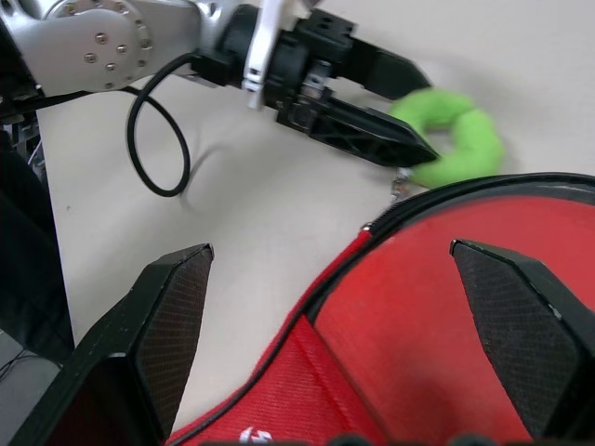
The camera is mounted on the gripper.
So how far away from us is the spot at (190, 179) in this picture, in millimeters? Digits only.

273

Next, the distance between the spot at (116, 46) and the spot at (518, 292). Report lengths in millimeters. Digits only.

217

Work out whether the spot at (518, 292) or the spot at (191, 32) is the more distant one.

spot at (191, 32)

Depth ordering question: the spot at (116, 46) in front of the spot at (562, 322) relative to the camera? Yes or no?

no

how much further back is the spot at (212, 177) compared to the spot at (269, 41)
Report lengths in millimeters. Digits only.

66

